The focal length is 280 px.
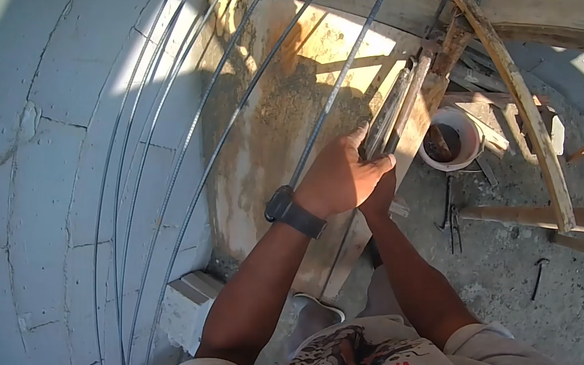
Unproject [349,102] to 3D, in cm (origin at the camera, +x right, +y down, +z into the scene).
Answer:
(14.6, -20.7, 69.2)

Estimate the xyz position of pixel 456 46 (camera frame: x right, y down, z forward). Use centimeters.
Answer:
(30.1, -25.6, 41.2)

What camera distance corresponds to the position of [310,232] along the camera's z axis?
0.965 ft

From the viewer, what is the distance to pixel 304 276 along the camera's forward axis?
4.286ft

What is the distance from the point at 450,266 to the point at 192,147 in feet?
4.297

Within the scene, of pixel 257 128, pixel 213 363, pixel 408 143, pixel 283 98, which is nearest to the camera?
pixel 213 363

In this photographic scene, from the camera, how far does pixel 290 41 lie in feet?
2.225

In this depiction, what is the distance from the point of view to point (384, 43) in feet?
1.881

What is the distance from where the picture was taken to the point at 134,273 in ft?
2.982

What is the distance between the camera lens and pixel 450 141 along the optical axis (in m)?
1.191

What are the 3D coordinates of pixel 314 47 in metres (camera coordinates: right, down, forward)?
(0.049, -0.344, 0.657)

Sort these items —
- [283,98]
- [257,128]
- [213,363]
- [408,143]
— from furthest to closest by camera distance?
[257,128]
[283,98]
[408,143]
[213,363]

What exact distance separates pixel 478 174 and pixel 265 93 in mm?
1130

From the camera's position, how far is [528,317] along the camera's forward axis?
3.514 ft

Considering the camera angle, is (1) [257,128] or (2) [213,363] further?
(1) [257,128]

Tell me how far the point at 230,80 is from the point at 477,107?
4.041 ft

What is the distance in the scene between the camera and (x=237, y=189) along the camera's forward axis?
3.684ft

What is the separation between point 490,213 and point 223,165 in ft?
3.506

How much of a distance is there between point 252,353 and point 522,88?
1.767 feet

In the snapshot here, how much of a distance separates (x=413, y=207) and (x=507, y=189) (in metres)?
0.550

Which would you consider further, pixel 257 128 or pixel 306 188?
pixel 257 128

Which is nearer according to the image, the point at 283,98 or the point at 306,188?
the point at 306,188

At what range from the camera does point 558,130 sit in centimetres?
90.2
